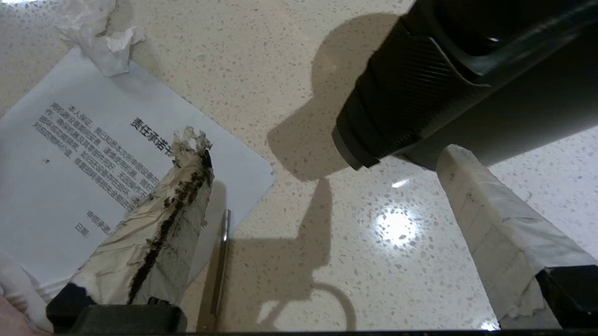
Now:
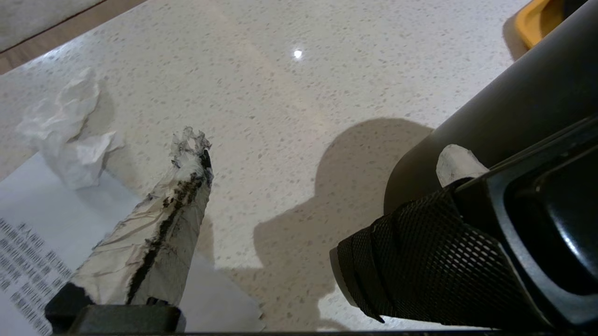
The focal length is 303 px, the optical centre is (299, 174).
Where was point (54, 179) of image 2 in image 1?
[91, 69]
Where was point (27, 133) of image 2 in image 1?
[62, 27]
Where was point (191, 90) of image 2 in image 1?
out of view
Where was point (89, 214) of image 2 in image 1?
[124, 98]
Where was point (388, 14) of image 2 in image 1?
out of view
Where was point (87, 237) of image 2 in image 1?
[125, 115]
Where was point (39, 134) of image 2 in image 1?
[72, 27]
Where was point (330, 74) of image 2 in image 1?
out of view
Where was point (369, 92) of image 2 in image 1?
out of view
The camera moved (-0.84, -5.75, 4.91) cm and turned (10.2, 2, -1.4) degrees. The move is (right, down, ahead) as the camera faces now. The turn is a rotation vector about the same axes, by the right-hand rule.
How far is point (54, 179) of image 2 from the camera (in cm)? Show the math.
Match in image 1: (91, 69)
Lens distortion: small
Without the rotation = (91, 69) rotated by (-10.2, -2, 1.4) degrees = (87, 120)
Parallax in y = 120 - 179 = -59 px
Pixels from centre = 120 - 174 = -54 px
Depth = (focal length * move down - pixels from centre * move ahead) / parallax = (303 * (-5.75) - (-54) * 4.91) / (-59) = (-1742.25 - (-265.14)) / (-59) = -1477.11 / (-59) = 25.0 cm
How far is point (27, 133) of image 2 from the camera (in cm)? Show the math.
Match in image 1: (62, 27)
Lens distortion: small
Without the rotation = (62, 27) rotated by (-10.2, -2, 1.4) degrees = (65, 81)
Parallax in y = 81 - 133 = -52 px
Pixels from centre = 81 - 174 = -93 px
Depth = (focal length * move down - pixels from centre * move ahead) / parallax = (303 * (-5.75) - (-93) * 4.91) / (-52) = (-1742.25 - (-456.63)) / (-52) = -1285.62 / (-52) = 24.7 cm
